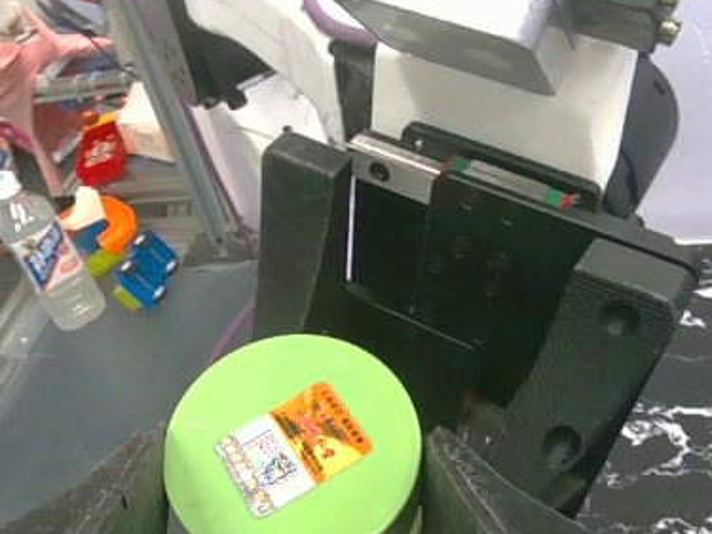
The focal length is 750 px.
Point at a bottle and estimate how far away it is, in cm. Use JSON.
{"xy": [27, 225], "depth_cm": 80.2}
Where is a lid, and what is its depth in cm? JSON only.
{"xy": [247, 495], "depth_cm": 13.4}
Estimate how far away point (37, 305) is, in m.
0.954
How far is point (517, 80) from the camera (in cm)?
15.4
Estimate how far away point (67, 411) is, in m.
0.803
